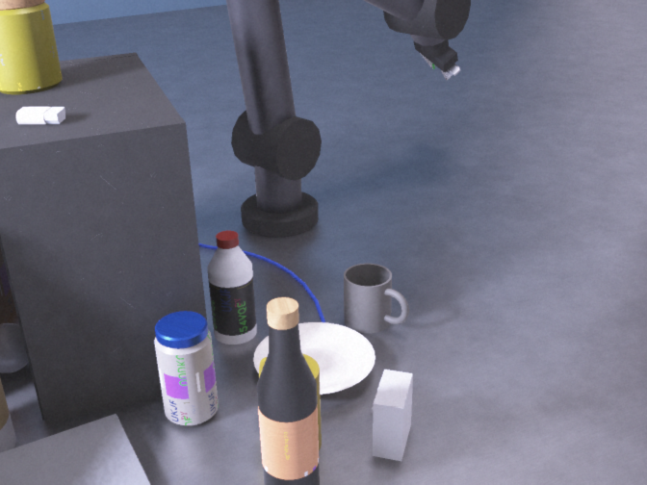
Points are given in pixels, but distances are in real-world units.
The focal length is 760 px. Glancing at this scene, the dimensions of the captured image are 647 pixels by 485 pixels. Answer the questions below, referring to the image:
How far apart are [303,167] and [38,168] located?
607 millimetres

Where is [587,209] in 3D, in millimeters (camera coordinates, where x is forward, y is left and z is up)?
(1428, -489, 62)

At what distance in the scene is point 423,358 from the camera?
3.361ft

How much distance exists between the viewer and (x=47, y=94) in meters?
0.93

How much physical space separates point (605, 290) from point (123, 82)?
2.519ft

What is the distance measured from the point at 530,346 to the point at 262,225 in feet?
1.70

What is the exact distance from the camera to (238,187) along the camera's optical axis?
1.56 meters

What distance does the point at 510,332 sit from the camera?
1.08 metres

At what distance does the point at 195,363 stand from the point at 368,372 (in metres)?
0.23

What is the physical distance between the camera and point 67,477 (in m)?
0.81

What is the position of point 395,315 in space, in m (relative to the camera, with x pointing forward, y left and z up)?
(1.120, -0.105, -0.107)

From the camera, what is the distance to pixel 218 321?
1.05 metres

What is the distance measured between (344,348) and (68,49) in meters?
2.13

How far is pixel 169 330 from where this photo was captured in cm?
86.3

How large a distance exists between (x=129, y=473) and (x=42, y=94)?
1.552 feet

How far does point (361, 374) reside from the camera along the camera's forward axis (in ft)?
3.16

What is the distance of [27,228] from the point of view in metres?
0.80

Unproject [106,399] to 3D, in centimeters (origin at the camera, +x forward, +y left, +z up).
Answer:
(93.2, 27.0, -19.6)
